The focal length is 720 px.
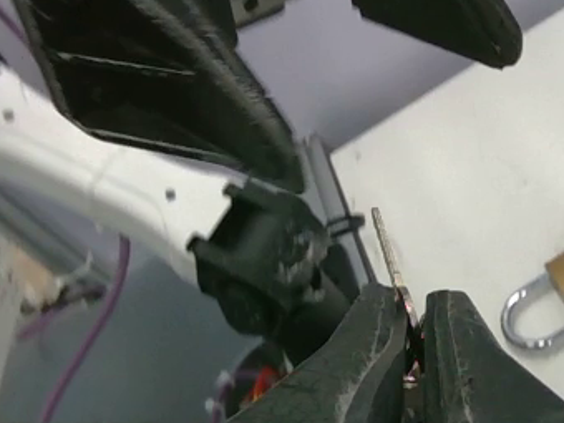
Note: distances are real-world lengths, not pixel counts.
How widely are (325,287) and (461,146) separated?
21.8 cm

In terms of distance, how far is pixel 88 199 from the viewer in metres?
0.509

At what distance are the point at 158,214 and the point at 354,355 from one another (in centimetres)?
40.5

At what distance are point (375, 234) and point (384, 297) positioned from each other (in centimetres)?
51.5

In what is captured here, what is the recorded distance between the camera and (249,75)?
0.171 meters

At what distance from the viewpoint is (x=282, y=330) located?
1.712 feet

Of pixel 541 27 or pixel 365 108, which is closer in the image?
pixel 541 27

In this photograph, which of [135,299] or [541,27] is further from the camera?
[135,299]

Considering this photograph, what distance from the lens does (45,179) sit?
51.3cm

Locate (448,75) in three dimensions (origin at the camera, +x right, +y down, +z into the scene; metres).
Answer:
(0.186, -0.152, 0.785)

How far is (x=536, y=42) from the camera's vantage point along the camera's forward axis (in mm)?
699

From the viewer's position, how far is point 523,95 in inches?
25.69

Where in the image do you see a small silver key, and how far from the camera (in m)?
(387, 252), 0.587 m

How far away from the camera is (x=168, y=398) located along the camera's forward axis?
657mm

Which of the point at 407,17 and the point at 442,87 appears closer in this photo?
the point at 407,17

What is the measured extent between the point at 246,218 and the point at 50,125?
0.460 feet

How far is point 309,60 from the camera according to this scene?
0.763 metres

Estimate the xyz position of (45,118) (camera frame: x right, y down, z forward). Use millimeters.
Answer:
(-150, -61, 510)
